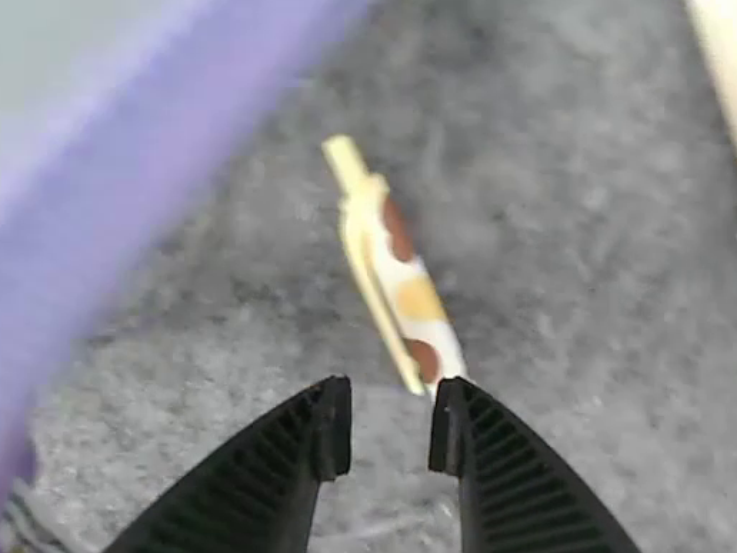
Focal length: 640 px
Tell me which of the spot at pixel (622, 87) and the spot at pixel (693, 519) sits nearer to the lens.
the spot at pixel (622, 87)

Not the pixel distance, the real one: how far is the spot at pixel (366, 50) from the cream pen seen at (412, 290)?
5.2 centimetres

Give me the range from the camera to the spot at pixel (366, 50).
13.5 centimetres

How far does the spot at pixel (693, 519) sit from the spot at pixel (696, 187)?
8.8 centimetres

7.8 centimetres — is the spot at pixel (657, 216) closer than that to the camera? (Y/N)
N

